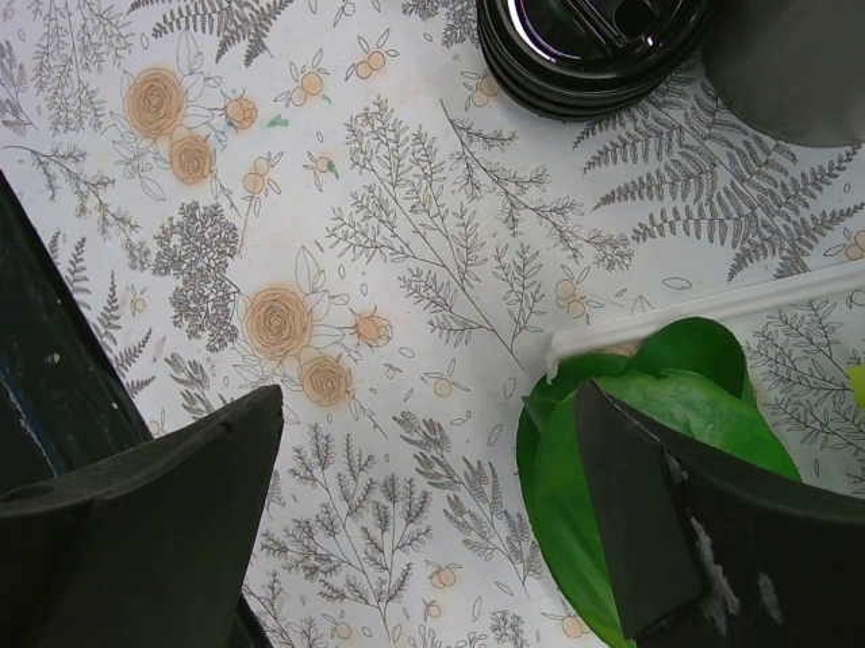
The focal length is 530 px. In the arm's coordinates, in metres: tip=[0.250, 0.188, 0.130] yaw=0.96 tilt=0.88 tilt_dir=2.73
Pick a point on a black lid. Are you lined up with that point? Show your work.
Black lid: at (575, 60)
Where the gripper would land if it went straight down: (486, 364)
Gap right in the image: about 0.041 m
Gap up in the image: about 0.121 m
Image right, in the arm's axes = (cos(yaw), sin(yaw)) = (cos(0.96), sin(0.96)) = (0.574, 0.819)
Image up, in the arm's axes = (-sin(yaw), cos(yaw)) = (-0.819, 0.574)
Move = gap right * image right + gap up * image up = 0.041 * (0.574, 0.819) + 0.121 * (-0.819, 0.574) = (-0.076, 0.103) m
New position = tip + move = (0.250, 0.188) + (-0.076, 0.103) = (0.174, 0.291) m
Length of the move = sqrt((-0.076)^2 + 0.103^2) = 0.128 m
Lined up (within 0.02 m)? 0.128 >= 0.02, so no
